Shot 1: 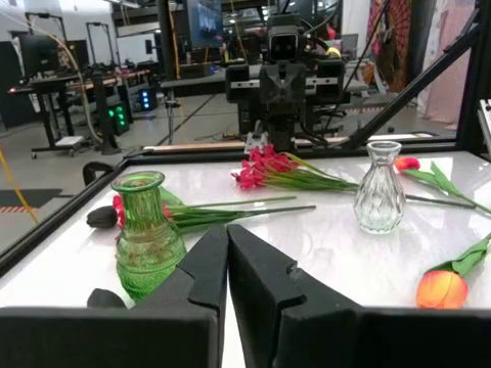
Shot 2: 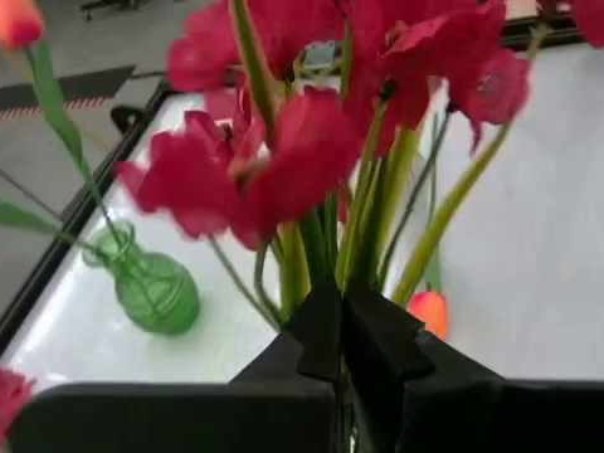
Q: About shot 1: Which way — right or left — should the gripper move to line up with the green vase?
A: Left
